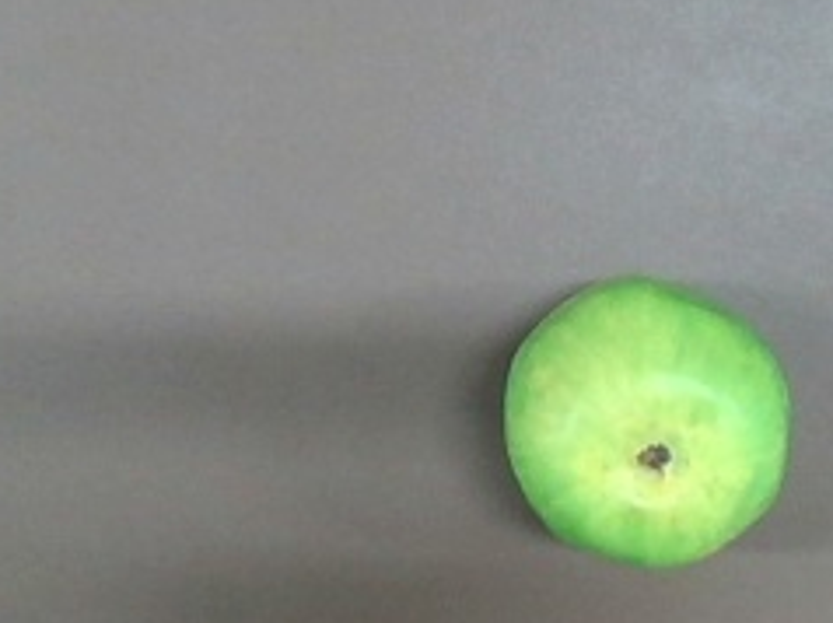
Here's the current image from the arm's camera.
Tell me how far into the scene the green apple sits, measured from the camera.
Approx. 33.9 centimeters

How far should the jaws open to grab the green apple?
Approx. 7.5 centimeters

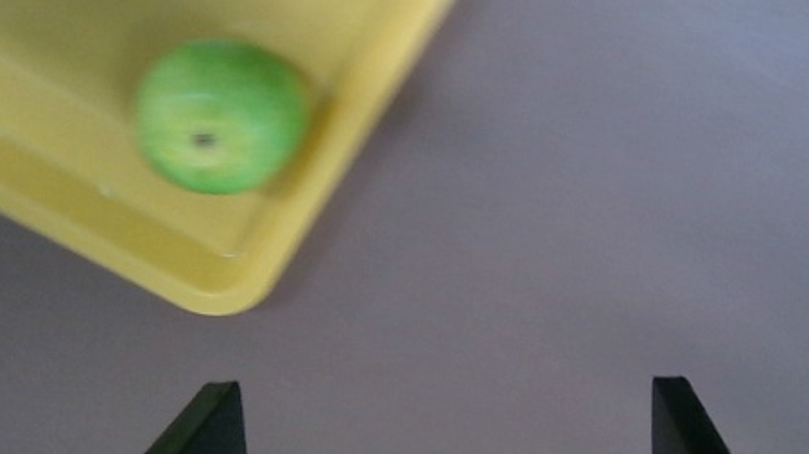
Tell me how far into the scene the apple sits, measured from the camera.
Approx. 31.6 centimeters

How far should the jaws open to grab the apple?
Approx. 7.8 centimeters

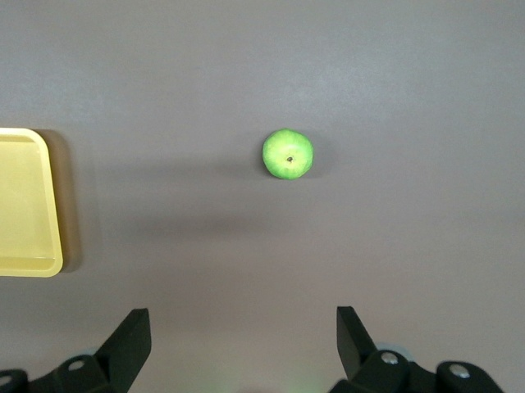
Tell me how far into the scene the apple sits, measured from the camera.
Approx. 46.0 centimeters

